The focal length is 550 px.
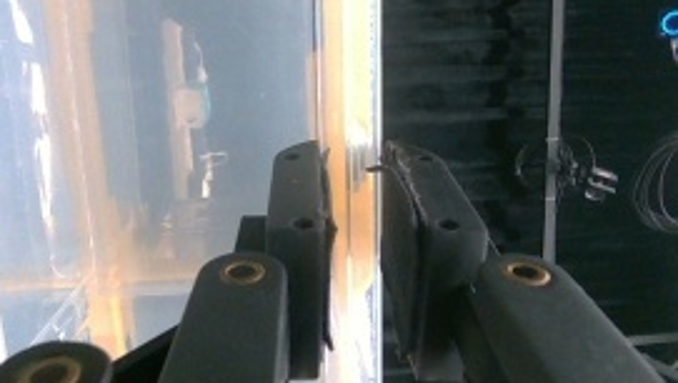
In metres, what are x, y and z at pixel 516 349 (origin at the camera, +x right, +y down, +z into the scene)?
(0.020, 0.018, 0.063)

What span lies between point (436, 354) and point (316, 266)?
23 millimetres

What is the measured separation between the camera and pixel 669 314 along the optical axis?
2.488 metres

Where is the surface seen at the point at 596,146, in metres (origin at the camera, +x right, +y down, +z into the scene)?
(1.046, -0.185, 2.265)

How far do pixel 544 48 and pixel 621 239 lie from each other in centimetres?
88.4

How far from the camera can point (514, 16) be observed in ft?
7.185

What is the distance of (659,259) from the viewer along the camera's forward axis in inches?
96.29

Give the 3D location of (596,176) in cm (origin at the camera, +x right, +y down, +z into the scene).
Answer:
(100.9, -6.0, 218.8)

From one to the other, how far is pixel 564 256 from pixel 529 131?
1.833 ft

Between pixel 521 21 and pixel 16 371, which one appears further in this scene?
pixel 521 21

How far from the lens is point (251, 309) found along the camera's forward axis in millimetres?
66

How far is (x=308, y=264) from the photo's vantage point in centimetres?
8.0

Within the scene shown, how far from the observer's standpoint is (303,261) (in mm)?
80

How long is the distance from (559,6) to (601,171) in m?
0.673

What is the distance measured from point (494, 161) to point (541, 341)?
2282mm

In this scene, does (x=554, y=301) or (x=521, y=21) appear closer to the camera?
(x=554, y=301)

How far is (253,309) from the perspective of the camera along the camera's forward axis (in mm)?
66

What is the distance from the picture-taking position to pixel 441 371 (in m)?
0.085

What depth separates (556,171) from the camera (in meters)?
2.235

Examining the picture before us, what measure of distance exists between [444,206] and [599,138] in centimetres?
242.2
